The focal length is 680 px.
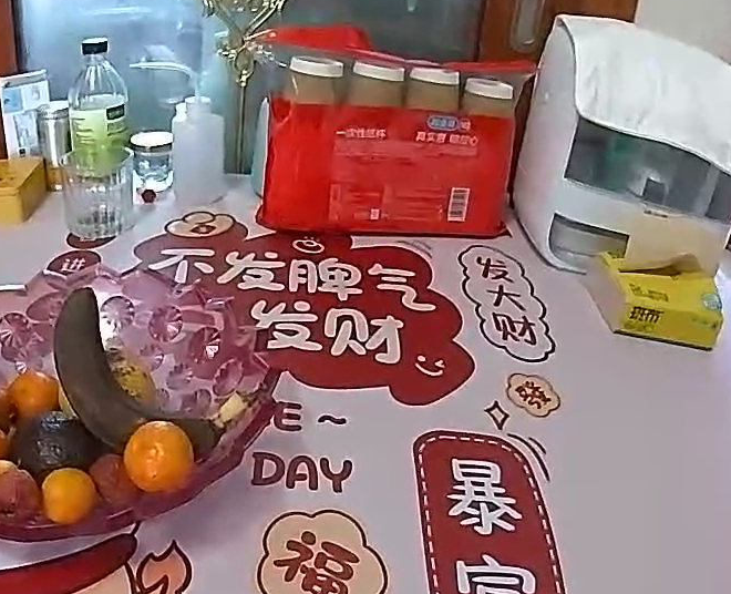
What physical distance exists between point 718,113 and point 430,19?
14.56 inches

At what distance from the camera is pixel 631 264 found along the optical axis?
708mm

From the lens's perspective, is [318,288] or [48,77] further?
[48,77]

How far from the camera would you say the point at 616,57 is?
26.22 inches

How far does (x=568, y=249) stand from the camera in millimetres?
780

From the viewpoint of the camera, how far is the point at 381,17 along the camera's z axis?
0.842 meters

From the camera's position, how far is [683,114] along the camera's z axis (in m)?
0.674

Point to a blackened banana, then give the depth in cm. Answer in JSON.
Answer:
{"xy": [86, 376], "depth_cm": 38.8}

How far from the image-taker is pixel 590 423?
56.2 cm

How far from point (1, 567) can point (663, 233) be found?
69.1 centimetres

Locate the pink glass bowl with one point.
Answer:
(217,331)

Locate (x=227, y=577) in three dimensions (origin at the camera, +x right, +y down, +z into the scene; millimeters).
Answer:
(-81, 166, 375)

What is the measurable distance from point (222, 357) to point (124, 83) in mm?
503

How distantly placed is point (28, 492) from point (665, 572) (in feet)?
1.415

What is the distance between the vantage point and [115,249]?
69.6 centimetres

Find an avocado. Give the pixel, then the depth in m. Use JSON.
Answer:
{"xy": [53, 440], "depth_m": 0.376}

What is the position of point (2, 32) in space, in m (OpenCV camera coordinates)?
(-0.448, -0.386, 0.774)

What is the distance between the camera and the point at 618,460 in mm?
528

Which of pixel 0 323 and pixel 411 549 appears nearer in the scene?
pixel 411 549

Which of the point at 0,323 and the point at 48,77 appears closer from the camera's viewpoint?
the point at 0,323
